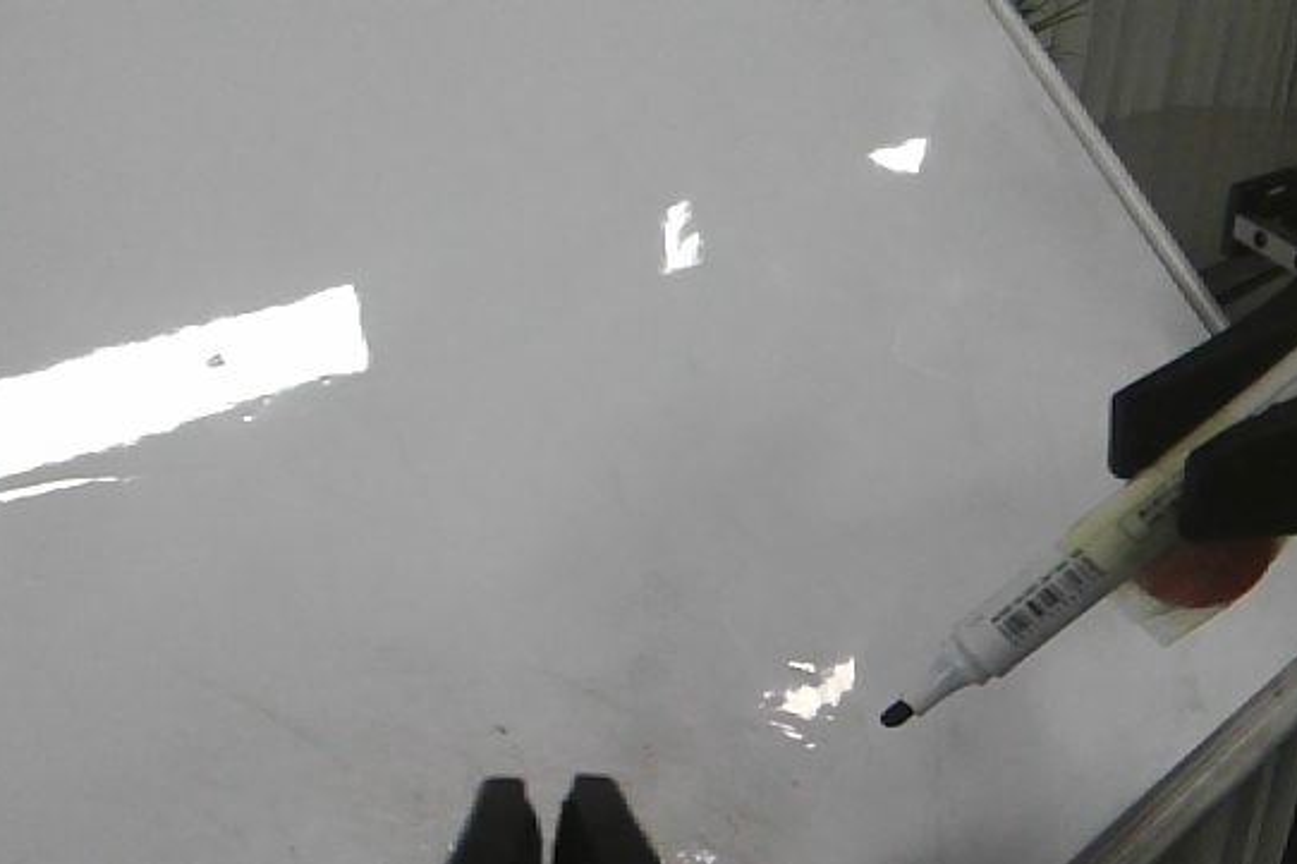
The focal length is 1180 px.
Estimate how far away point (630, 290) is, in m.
0.394
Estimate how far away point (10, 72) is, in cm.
31.0
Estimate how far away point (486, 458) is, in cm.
34.2
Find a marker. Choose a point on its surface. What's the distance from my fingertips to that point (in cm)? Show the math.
Where the fingertips would meet: at (540, 861), depth ≈ 11.6 cm
Marker: at (1125, 532), depth ≈ 24.6 cm
Ahead = object depth − fingertip depth = 24.6 − 11.6 = 13.0 cm
Right of the fingertips ≈ 12.1 cm
Down from the fingertips ≈ -3.2 cm
Total distance = √(ahead² + right² + down²) = √(13.0² + 12.1² + (-3.2)²) = 18.0 cm
